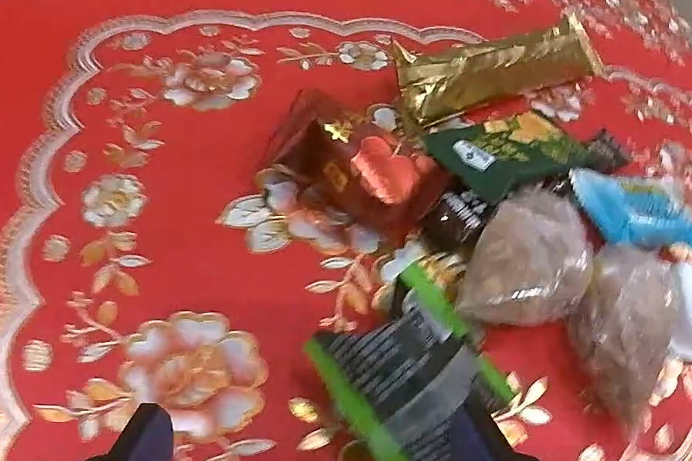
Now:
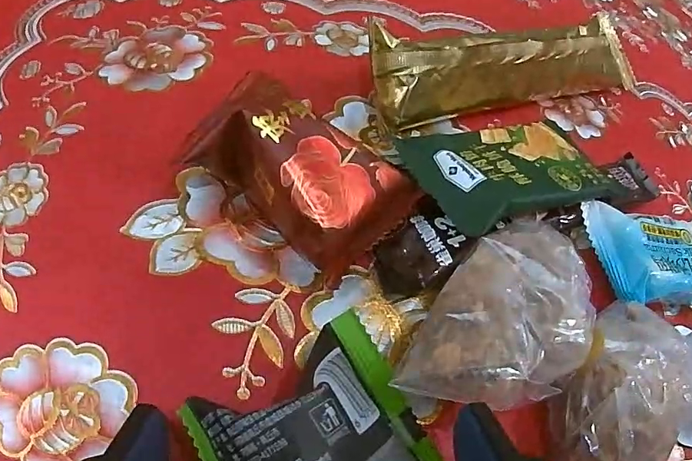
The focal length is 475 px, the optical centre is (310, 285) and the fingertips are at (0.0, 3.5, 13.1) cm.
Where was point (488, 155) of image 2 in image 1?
[494, 141]
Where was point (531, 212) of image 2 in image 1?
[533, 182]
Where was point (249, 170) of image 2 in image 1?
[321, 166]
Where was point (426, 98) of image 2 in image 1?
[441, 101]
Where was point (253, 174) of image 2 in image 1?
[324, 170]
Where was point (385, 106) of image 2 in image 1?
[410, 110]
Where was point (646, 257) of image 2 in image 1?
[626, 208]
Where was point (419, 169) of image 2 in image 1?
[444, 156]
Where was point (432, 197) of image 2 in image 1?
[459, 176]
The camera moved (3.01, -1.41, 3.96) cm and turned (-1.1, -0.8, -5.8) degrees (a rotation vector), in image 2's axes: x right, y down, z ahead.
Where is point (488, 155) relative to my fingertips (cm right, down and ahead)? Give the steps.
In image 1: (494, 141)
Lens distortion: too large to triangulate
Depth by eye ≈ 15.9 cm
Right of the camera ≈ 6.5 cm
Down from the camera ≈ -4.7 cm
Offset = (right, down, depth) - fingertips = (6.5, -4.7, 15.9) - (0.0, 3.5, 13.1) = (6.5, -8.2, 2.8) cm
Between the fingers? no
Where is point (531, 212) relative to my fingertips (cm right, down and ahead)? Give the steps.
In image 1: (533, 182)
Lens distortion: too large to triangulate
Depth by eye ≈ 14.6 cm
Right of the camera ≈ 7.5 cm
Down from the camera ≈ -2.4 cm
Offset = (right, down, depth) - fingertips = (7.5, -2.4, 14.6) - (0.0, 3.5, 13.1) = (7.5, -5.9, 1.5) cm
Between the fingers? no
